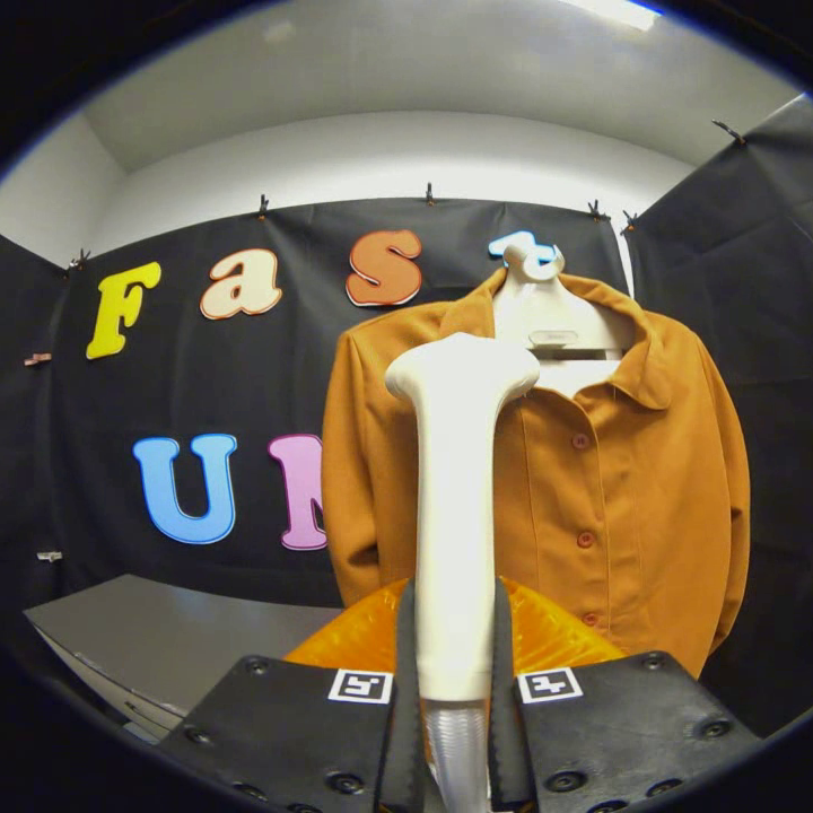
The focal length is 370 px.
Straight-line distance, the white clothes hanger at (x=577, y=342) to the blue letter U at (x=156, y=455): 984 millimeters.
